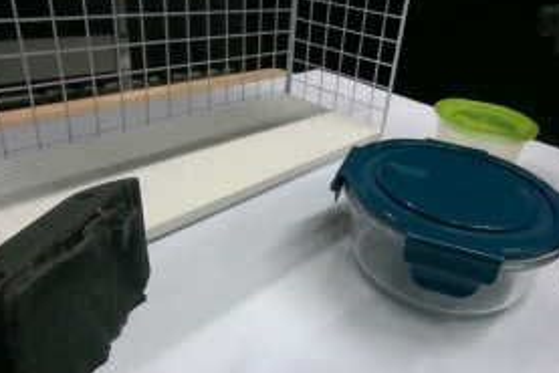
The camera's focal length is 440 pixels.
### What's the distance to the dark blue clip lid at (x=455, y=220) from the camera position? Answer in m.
0.243 m

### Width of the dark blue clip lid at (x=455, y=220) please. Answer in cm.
13.0 cm

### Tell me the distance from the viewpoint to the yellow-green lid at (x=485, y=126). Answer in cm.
43.2 cm

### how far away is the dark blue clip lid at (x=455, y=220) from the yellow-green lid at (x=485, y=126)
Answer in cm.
22.3 cm

